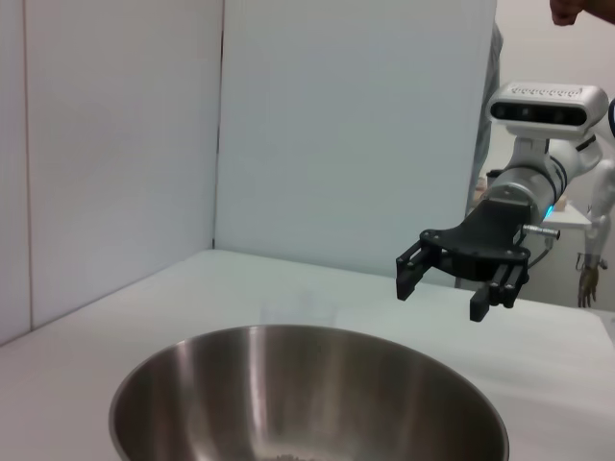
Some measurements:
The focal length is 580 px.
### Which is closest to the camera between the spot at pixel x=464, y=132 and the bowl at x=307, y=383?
bowl at x=307, y=383

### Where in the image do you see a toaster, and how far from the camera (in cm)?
not in frame

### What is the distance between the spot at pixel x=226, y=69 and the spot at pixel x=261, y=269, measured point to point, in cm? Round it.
32

